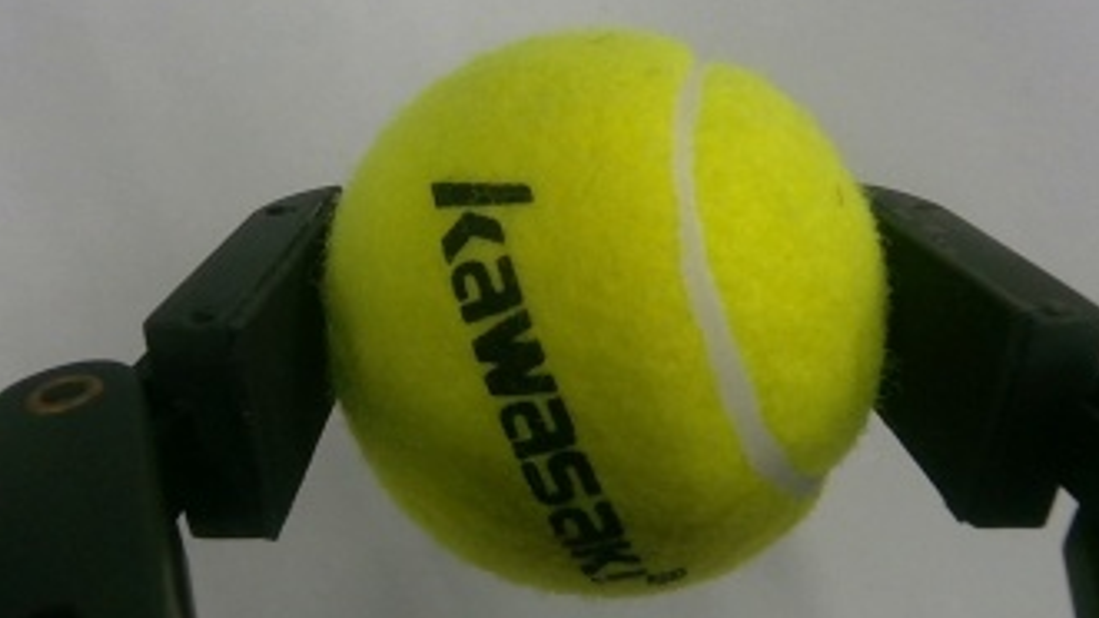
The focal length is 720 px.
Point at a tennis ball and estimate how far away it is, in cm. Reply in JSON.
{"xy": [602, 290], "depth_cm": 6.7}
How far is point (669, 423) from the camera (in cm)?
6.9
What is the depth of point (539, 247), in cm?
6.8
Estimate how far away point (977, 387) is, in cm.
7.6
